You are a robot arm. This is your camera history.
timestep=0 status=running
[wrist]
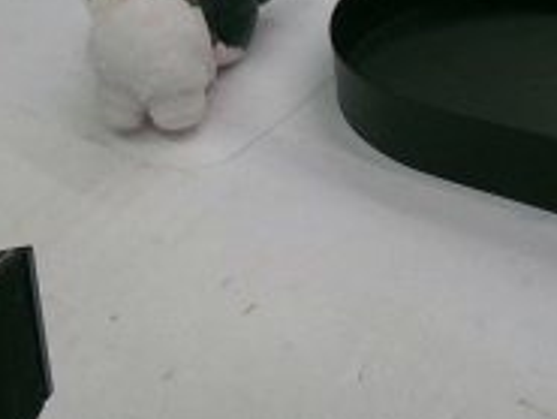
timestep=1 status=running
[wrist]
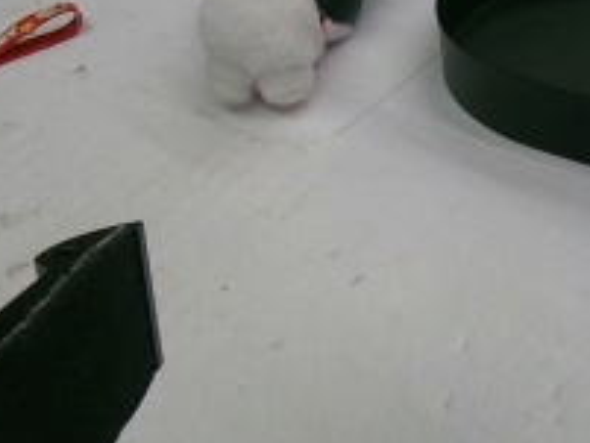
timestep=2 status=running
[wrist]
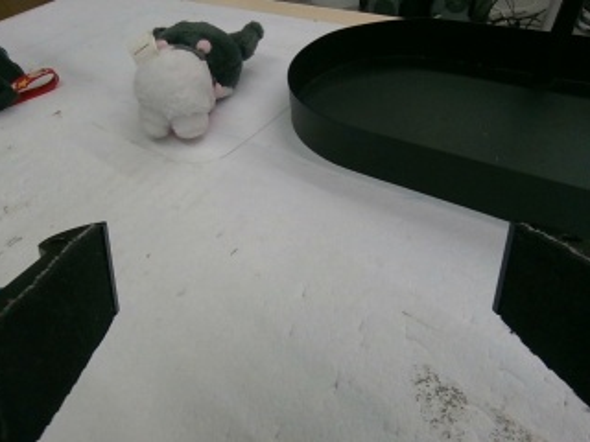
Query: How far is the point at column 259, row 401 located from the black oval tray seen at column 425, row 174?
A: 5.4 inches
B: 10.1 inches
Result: A
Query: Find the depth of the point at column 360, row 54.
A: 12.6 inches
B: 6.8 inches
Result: A
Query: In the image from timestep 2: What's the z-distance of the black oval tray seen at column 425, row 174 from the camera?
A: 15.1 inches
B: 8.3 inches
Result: B
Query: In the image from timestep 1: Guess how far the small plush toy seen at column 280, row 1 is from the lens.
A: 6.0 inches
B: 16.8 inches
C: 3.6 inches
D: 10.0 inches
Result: D
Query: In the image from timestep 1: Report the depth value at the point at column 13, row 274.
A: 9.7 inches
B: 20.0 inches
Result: A
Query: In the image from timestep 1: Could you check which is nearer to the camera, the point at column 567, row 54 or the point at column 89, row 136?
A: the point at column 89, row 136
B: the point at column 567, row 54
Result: B
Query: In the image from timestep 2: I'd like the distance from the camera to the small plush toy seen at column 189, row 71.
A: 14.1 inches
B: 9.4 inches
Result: B
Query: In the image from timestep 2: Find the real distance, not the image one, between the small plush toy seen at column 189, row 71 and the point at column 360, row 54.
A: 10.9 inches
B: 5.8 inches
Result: B
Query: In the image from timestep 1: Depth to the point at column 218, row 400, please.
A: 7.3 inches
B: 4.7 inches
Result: A
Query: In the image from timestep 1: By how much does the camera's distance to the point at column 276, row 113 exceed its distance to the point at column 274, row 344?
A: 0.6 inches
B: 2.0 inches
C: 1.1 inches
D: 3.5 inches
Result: D
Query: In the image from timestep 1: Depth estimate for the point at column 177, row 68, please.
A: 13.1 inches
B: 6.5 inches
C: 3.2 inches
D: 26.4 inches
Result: A
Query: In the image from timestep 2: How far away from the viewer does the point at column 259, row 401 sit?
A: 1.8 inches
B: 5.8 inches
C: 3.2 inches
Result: B
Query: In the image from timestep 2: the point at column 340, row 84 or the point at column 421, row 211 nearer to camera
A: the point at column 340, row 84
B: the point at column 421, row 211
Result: B
